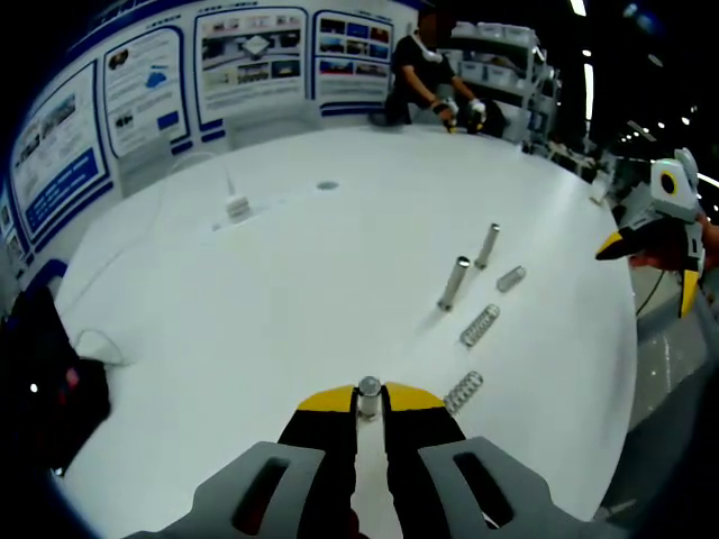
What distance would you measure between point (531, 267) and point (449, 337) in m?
0.18

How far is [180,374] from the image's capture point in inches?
5.95

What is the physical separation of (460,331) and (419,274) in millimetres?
79

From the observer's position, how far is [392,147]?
0.67 meters

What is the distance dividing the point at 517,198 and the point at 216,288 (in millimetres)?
599

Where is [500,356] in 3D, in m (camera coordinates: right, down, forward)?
(0.123, 0.073, 0.180)

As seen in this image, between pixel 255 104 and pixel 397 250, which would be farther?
pixel 255 104

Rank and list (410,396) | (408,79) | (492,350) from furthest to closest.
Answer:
(408,79) > (492,350) > (410,396)

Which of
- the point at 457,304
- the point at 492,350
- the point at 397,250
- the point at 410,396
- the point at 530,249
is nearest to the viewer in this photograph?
the point at 410,396

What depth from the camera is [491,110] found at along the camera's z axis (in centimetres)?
166.9

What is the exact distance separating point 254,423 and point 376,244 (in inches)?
9.16

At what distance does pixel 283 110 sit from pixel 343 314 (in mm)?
934

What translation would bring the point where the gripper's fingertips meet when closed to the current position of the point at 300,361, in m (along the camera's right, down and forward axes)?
(-0.053, 0.010, 0.061)

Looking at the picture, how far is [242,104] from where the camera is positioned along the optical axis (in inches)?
52.74

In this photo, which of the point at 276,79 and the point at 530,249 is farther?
the point at 276,79

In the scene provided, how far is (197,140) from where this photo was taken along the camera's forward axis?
1285 mm

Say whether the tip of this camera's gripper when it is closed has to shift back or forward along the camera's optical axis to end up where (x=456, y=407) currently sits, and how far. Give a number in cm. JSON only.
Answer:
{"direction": "forward", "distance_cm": 2.9}

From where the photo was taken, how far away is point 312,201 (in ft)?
1.21

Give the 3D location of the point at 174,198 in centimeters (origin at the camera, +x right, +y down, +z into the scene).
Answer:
(-45.5, -18.5, 41.9)

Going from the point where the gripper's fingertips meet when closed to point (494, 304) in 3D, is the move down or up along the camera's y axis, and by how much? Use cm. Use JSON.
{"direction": "up", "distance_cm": 2.9}

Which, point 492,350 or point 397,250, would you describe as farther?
point 397,250

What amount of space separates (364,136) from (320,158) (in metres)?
0.35

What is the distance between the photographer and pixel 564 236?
347mm

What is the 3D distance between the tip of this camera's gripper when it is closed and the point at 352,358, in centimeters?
6.7

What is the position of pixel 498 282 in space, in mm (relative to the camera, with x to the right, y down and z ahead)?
(150, 8, 236)

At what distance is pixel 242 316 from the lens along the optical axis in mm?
204

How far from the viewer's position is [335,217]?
33.3 cm
